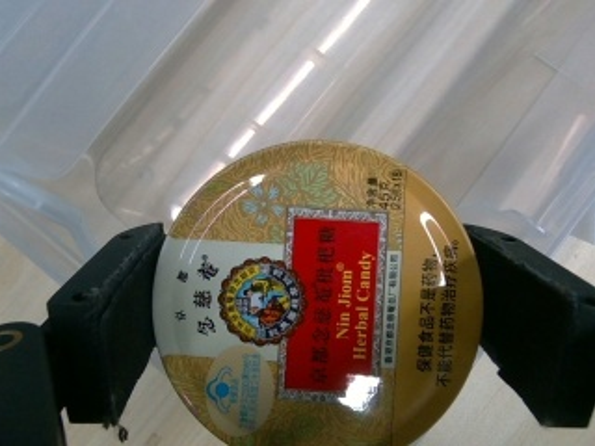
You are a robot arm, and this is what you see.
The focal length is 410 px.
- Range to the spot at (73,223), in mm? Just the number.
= 220
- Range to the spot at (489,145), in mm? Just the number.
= 225
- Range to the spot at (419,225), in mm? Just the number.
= 81
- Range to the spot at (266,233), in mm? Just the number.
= 81
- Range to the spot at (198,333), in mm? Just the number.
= 80
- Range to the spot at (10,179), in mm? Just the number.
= 222
